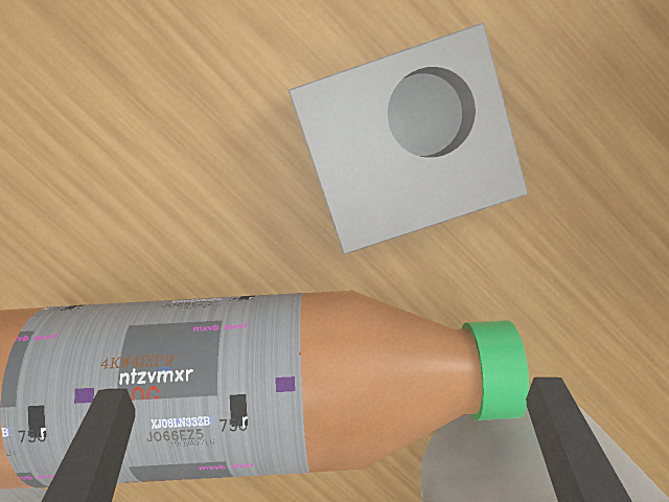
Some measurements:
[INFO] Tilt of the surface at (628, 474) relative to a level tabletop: 90°
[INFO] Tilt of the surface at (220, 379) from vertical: 64°
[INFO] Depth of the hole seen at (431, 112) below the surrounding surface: 1.7 cm
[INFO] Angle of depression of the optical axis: 79°
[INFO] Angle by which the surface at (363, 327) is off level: 57°
